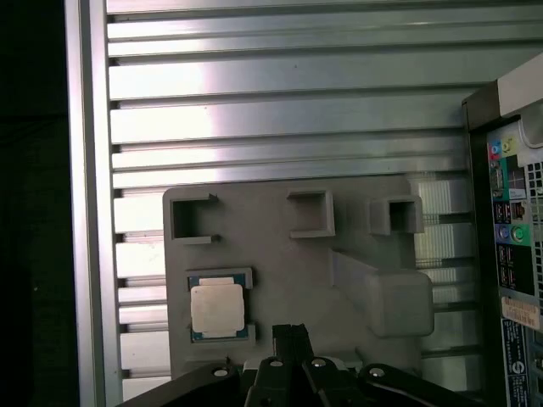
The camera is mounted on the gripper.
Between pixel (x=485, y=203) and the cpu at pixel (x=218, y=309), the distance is 24.3cm.
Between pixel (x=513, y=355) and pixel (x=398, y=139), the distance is 20.9cm.
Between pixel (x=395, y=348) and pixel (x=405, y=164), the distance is 16.3cm.
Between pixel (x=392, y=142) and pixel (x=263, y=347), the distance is 21.4cm.
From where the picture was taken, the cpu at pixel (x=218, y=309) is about 27.5cm away.
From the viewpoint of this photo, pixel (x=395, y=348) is 29.2cm away.
